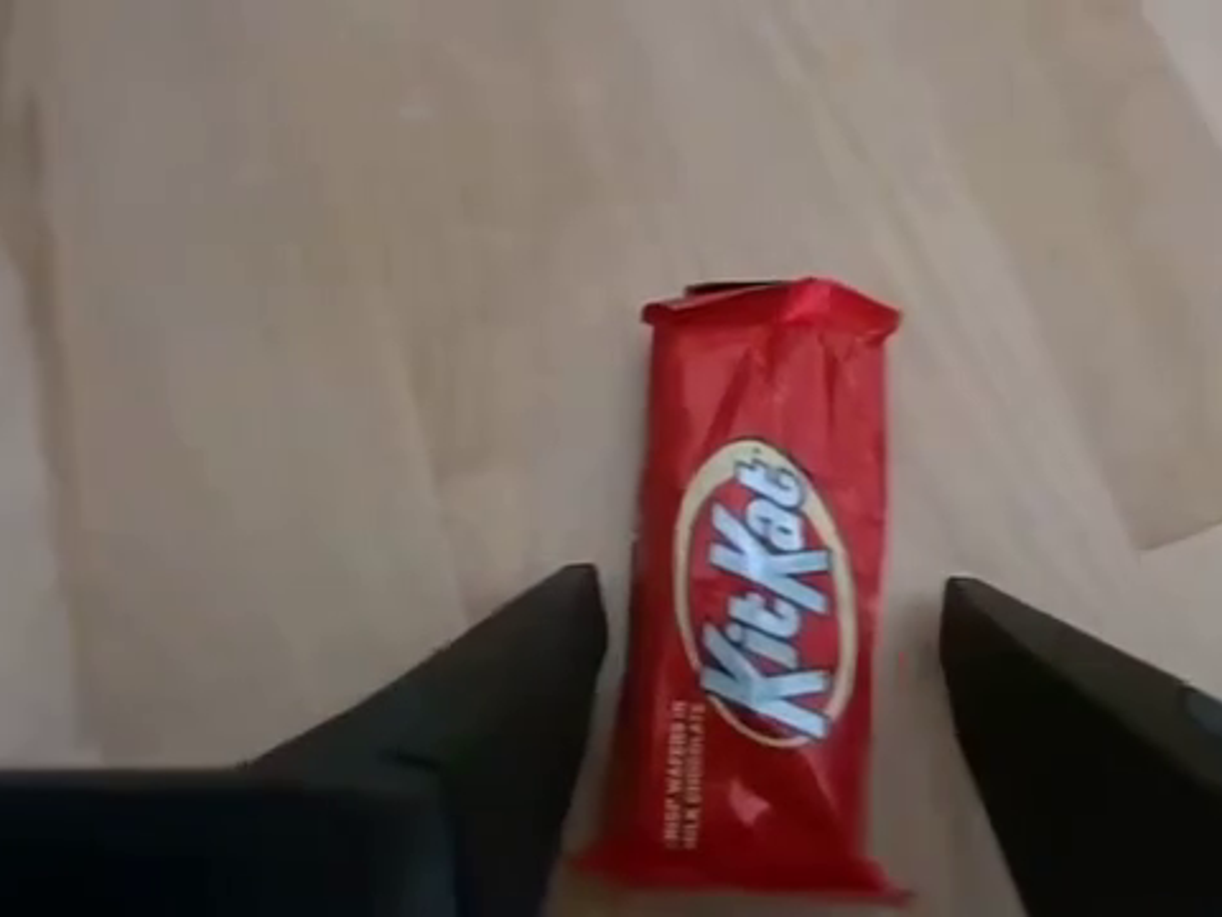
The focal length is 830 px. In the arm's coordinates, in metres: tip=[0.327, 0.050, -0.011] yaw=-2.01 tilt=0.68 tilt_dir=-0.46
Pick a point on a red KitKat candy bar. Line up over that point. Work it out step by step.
Red KitKat candy bar: at (765, 587)
Where the gripper would land: (783, 603)
Offset right in the image ≈ -0.003 m
Offset up in the image ≈ 0.000 m
Image right, in the arm's axes = (cos(yaw), sin(yaw)) = (cos(-2.01), sin(-2.01)) = (-0.425, -0.905)
Image up, in the arm's axes = (-sin(yaw), cos(yaw)) = (0.905, -0.425)
Move = offset right × image right + offset up × image up = -0.003 × (-0.425, -0.905) + 0.000 × (0.905, -0.425) = (0.001, 0.003) m
Target = tip + move = (0.327, 0.050) + (0.001, 0.003) = (0.328, 0.053) m
Distance to move = √(0.001² + 0.003²) = 0.003 m
Lined up before the move (within 0.02 m)? 0.003 < 0.02, so yes
